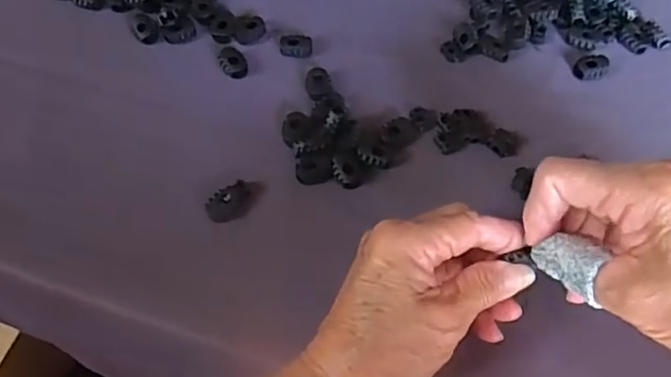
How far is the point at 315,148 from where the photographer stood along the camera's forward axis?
14.04 inches

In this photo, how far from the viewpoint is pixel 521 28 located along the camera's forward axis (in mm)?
403

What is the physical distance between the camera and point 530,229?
27.7cm

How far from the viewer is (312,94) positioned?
38.5 centimetres

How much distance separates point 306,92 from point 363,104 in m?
0.039

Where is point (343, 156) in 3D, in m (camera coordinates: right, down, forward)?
(0.005, -0.020, 0.358)

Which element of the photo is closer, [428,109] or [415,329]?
[415,329]

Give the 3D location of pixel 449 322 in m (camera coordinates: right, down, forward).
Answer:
(0.051, 0.060, 0.260)

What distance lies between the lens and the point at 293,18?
0.420 metres

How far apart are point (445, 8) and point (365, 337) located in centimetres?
26.9

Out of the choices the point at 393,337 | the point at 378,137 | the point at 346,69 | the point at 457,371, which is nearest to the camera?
the point at 393,337

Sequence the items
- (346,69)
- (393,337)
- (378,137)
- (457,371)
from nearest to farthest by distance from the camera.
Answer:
(393,337)
(457,371)
(378,137)
(346,69)

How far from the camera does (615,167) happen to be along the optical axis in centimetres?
24.2

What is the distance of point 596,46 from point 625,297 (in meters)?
0.228

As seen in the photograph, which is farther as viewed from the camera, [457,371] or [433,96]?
[433,96]

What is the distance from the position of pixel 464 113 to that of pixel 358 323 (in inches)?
6.96

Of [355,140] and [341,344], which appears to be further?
[355,140]

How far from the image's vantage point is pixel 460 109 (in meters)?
0.383

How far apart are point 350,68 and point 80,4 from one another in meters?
0.203

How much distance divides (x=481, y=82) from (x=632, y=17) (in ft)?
0.400

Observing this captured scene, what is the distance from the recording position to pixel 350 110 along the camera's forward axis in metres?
0.383

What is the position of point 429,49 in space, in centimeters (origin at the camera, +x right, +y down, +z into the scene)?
(6.6, -9.7, 40.8)

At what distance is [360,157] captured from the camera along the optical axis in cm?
35.9
